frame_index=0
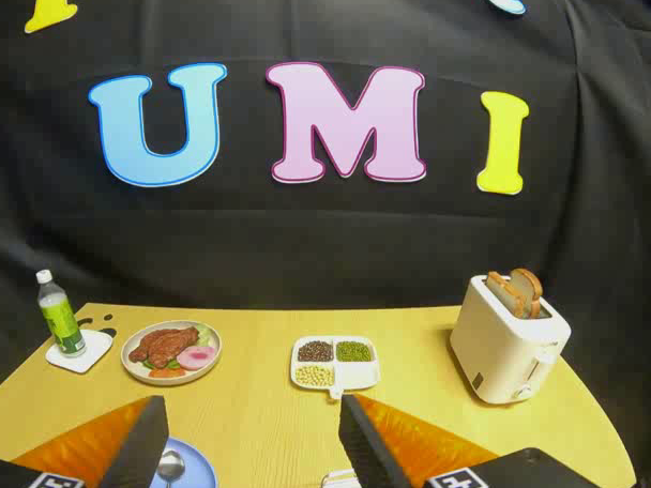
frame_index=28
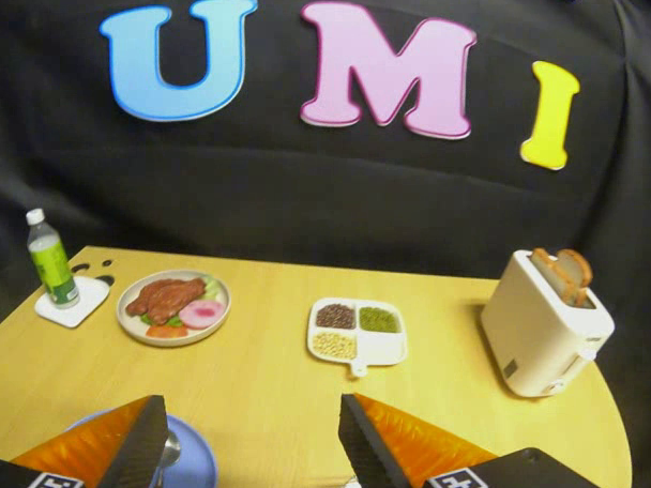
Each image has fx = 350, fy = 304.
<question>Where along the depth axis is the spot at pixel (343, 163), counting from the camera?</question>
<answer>70.1 cm</answer>
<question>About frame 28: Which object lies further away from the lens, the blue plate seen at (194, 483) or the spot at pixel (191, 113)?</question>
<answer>The spot at pixel (191, 113)</answer>
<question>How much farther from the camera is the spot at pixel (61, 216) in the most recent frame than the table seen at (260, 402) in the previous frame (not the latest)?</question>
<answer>21.3 cm</answer>
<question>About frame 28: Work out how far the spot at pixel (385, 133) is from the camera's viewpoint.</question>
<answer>67.5 cm</answer>
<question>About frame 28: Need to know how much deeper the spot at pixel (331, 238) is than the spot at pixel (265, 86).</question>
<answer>16.5 cm</answer>
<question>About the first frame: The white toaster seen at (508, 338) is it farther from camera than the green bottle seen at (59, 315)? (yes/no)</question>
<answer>No</answer>
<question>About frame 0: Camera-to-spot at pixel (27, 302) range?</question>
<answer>75.2 cm</answer>
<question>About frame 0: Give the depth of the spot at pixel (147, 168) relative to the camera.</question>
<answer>71.9 cm</answer>
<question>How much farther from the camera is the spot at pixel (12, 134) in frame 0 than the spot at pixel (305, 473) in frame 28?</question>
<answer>30.8 cm</answer>
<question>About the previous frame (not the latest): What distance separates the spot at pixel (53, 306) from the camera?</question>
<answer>51.3 cm</answer>
